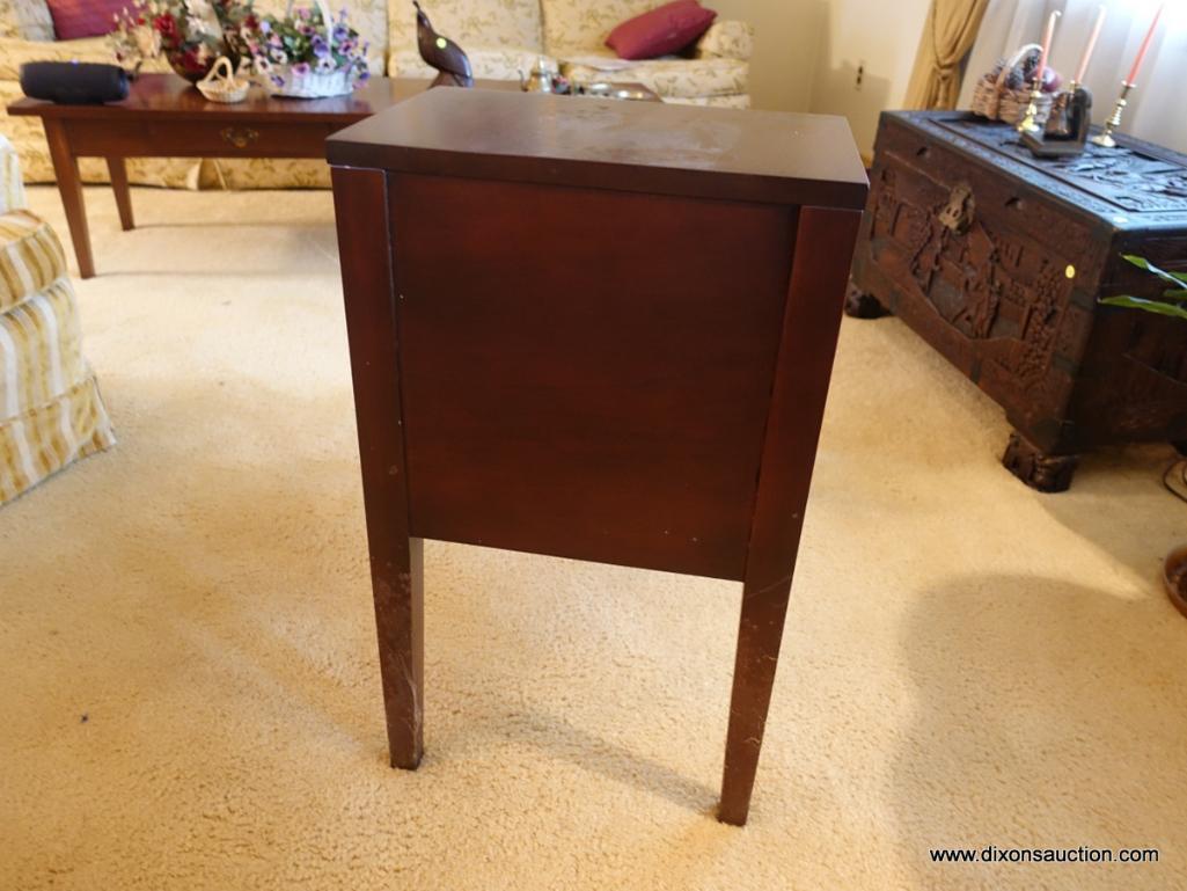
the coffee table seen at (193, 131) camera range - 2577mm
